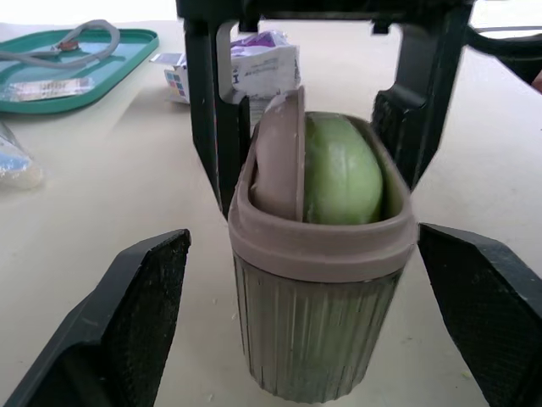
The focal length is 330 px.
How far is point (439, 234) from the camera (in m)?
0.083
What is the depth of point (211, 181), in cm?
10.5
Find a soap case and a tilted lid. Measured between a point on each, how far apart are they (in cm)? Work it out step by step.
Soap case: pixel (318, 331), depth ≈ 7.9 cm
Tilted lid: pixel (279, 152), depth ≈ 7.2 cm
Offset in the image plane ≈ 4.2 cm
Depth offset = 7.9 − 7.2 = 0.7 cm
Total distance = √(offset in the image plane² + depth offset²) = √(4.2² + 0.7²) = 4.3 cm
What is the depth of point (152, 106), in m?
0.318
